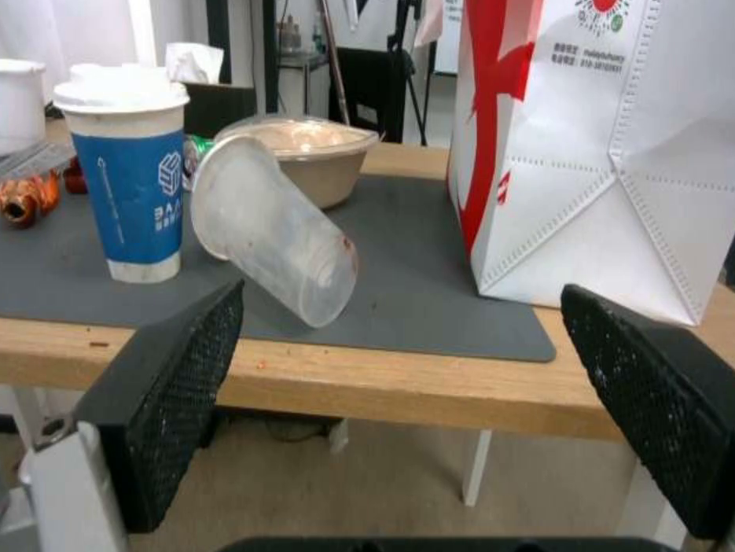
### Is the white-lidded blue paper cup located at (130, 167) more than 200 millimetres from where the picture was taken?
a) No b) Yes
b) Yes

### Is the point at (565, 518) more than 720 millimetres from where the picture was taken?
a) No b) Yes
b) Yes

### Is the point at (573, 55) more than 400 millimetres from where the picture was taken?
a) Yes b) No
b) No

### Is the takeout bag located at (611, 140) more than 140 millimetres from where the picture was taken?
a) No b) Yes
b) Yes

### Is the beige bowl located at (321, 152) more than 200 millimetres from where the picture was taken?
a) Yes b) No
a) Yes

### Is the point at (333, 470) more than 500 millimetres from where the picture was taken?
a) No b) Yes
b) Yes

